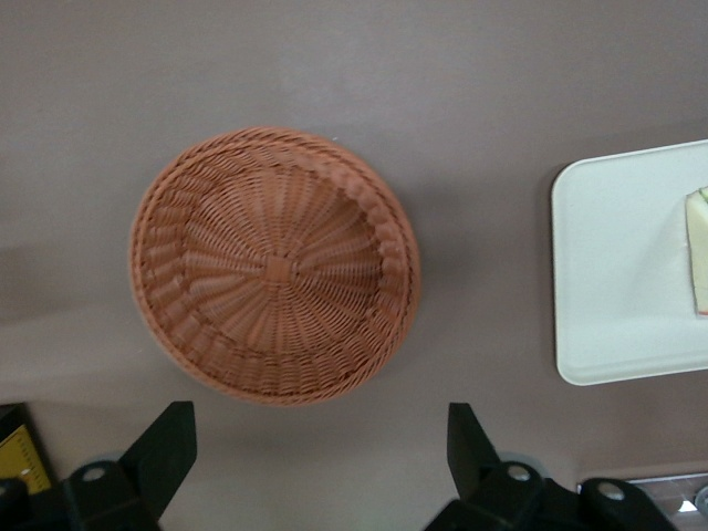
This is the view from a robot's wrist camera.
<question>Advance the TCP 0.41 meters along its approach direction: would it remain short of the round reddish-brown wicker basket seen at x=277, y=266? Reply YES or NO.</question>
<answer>NO</answer>
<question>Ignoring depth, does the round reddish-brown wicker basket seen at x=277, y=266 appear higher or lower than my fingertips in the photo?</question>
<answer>Higher</answer>
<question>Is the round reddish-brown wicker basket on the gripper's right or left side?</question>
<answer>Left</answer>
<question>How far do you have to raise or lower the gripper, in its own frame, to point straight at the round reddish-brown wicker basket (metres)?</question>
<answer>0.006 meters up</answer>
